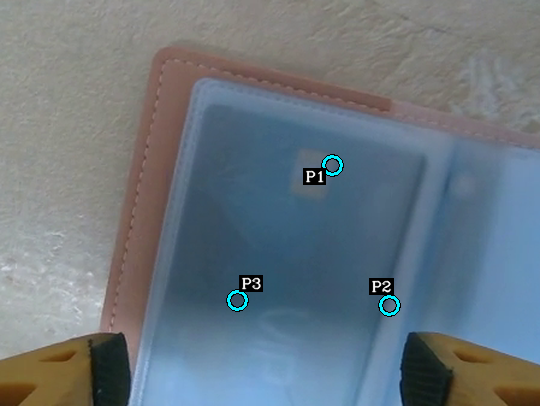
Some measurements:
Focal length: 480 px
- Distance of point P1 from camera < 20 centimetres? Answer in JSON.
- {"result": true}
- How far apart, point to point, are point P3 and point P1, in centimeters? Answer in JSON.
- {"result_cm": 4.1}
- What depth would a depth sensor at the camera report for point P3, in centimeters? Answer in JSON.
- {"result_cm": 11.9}
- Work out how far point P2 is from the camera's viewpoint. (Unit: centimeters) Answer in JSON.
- {"result_cm": 11.9}
